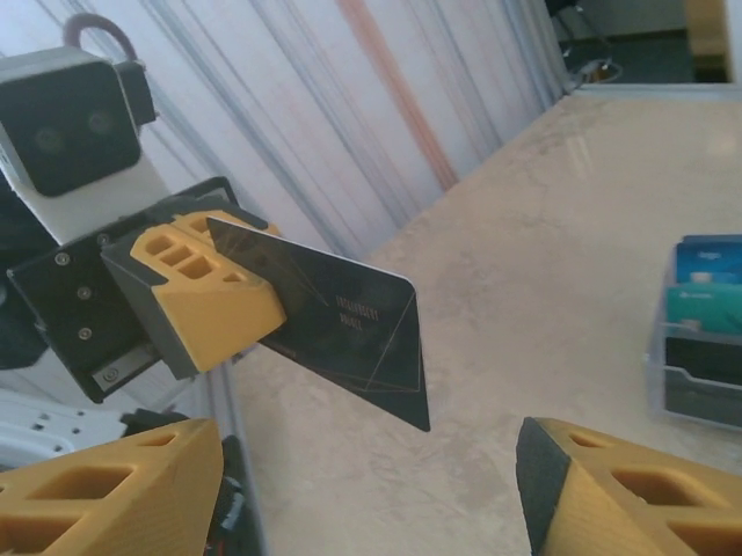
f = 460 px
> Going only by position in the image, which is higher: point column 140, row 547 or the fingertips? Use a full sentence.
In the image, the fingertips appear higher than point column 140, row 547.
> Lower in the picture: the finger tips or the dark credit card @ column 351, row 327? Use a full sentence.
In the picture, the finger tips appear lower than the dark credit card @ column 351, row 327.
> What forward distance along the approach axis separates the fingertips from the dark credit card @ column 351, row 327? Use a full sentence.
Counting only the direction the gripper points, the dark credit card @ column 351, row 327 is ahead of the jaw tips by 4.1 cm.
